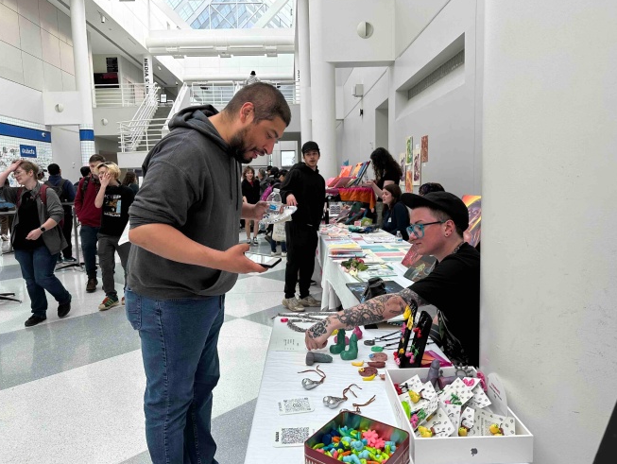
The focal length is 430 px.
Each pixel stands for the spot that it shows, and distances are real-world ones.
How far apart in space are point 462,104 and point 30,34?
42.7 ft

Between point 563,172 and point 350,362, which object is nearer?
point 563,172

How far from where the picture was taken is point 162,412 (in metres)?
1.34

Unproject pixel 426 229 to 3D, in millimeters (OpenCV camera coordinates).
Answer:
(478, -12, 1745)

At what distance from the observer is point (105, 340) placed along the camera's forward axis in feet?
11.8

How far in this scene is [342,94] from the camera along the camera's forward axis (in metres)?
12.3

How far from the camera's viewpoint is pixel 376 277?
8.03ft

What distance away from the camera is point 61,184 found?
6.67 meters

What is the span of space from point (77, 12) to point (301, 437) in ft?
46.0

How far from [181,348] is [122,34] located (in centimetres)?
1713

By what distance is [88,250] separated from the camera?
16.8 feet

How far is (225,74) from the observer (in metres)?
23.5

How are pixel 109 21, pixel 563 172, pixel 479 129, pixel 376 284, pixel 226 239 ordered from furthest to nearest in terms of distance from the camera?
1. pixel 109 21
2. pixel 479 129
3. pixel 376 284
4. pixel 226 239
5. pixel 563 172

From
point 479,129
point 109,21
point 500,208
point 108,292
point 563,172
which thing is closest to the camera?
point 563,172

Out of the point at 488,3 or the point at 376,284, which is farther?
the point at 376,284

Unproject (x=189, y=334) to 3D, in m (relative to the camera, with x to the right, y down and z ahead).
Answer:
(-0.37, 0.32, 1.34)

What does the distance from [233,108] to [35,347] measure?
3.23m

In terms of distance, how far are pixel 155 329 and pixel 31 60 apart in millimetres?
13850

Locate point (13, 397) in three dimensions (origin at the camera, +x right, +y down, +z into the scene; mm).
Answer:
(-1836, 1029, 2678)

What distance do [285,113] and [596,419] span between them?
3.53 ft

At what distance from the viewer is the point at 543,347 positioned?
37.1 inches

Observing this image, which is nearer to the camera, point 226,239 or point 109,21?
point 226,239

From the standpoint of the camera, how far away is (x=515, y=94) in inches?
37.8
